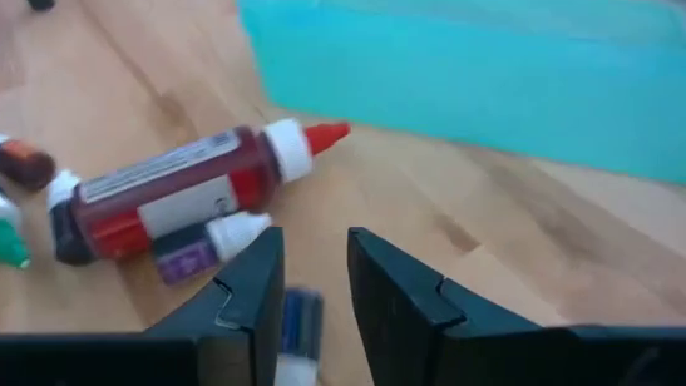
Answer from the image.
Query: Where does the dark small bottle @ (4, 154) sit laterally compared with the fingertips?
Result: 14.6 cm left
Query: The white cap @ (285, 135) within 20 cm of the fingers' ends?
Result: yes
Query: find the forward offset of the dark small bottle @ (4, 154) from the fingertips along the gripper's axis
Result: about 9.1 cm
